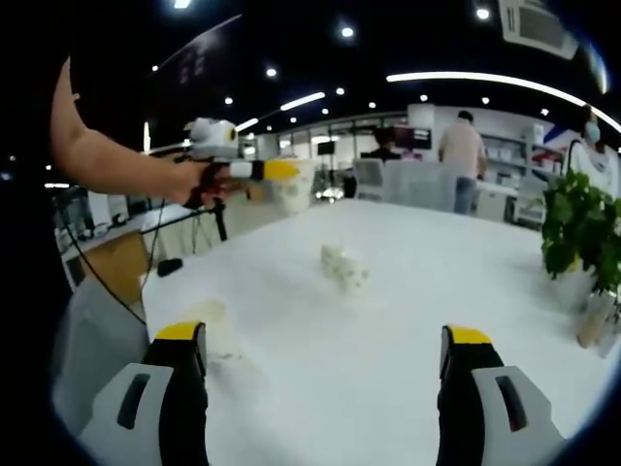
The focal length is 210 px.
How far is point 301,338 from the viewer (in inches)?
11.43

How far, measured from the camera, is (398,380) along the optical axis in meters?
0.20

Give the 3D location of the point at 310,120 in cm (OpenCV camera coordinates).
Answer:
(-28.3, -348.1, 552.0)

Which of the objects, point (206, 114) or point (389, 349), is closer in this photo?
point (389, 349)

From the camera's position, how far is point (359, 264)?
370 mm

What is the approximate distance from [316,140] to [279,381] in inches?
249.90

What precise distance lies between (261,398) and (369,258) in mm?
417

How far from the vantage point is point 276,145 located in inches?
222.60

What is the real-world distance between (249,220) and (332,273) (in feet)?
12.02

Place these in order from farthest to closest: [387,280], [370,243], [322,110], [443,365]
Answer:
[322,110], [370,243], [387,280], [443,365]

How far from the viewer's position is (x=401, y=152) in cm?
268.2

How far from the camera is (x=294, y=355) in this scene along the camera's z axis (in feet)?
0.84

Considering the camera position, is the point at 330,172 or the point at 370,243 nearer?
the point at 370,243

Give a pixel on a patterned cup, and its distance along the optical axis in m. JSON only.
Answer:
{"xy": [345, 269], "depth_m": 0.372}

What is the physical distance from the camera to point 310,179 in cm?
30.0

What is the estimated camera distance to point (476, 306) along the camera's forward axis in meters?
0.29

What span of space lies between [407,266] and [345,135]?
5919mm

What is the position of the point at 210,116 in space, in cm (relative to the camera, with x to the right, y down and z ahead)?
(-290.9, -315.8, 415.2)
